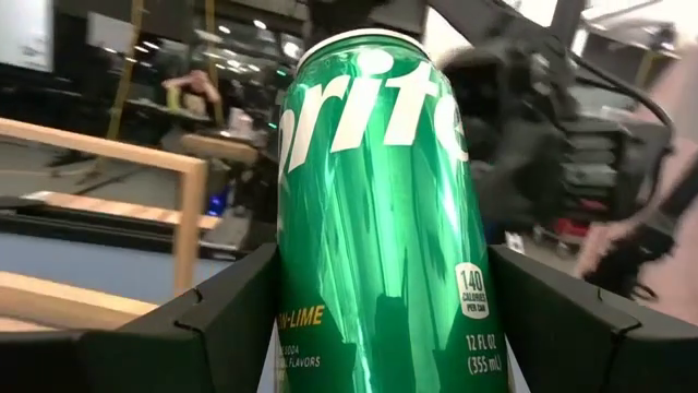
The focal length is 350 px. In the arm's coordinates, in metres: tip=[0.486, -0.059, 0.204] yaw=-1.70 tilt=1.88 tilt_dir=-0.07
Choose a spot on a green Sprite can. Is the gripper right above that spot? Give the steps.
Green Sprite can: pixel (388, 320)
Spot straight below the gripper: (384, 261)
Error right in the picture ≈ 0.000 m
Error up in the picture ≈ -0.029 m
Picture right, in the arm's axes = (cos(yaw), sin(yaw)) = (cos(-1.70), sin(-1.70)) = (-0.129, -0.992)
Picture up, in the arm's axes = (-sin(yaw), cos(yaw)) = (0.992, -0.129)
Move = error right * picture right + error up * picture up = 0.000 * (-0.129, -0.992) + (-0.029) * (0.992, -0.129) = (-0.029, 0.004) m
Goal = tip + move = (0.486, -0.059) + (-0.029, 0.004) = (0.457, -0.055) m
Distance to move = sqrt((-0.029)^2 + 0.004^2) = 0.029 m
Lined up (within 0.02 m)? 0.029 >= 0.02, so no
